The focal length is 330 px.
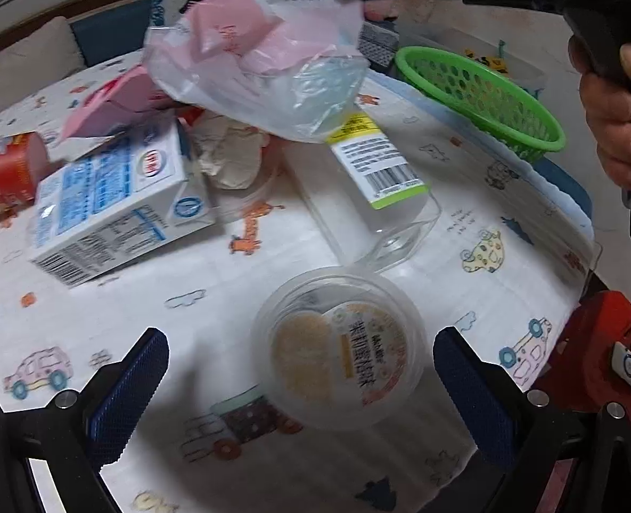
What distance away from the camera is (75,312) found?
0.153m

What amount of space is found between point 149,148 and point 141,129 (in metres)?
0.022

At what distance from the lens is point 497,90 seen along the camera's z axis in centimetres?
45.4

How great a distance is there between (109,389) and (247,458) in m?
0.079

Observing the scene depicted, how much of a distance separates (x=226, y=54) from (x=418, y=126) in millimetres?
227

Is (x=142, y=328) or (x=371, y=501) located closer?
(x=371, y=501)

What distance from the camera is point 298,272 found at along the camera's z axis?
0.183m

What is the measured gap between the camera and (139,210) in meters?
0.141

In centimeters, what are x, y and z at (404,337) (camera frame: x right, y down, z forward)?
(3.6, 3.3, 12.8)

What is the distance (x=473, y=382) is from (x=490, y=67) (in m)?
1.037

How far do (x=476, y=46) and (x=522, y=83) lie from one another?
0.371 metres

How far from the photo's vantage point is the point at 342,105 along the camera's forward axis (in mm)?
145

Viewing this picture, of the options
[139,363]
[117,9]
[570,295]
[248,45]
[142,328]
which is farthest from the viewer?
[117,9]

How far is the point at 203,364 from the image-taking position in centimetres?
14.6

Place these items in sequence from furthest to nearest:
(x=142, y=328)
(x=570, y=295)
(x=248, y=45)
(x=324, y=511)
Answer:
(x=570, y=295) > (x=142, y=328) > (x=248, y=45) > (x=324, y=511)

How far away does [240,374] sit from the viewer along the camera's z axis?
0.145m

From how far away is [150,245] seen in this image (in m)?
0.165

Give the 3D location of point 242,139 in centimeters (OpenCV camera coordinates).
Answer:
(-4.1, -6.7, 17.6)

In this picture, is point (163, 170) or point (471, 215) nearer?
point (163, 170)

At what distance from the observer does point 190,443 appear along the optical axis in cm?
12.2

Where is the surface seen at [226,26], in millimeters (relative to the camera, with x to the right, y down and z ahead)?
(-39, -101, 115)

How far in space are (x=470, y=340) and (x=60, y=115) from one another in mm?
488

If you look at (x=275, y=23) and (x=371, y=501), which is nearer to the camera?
(x=371, y=501)
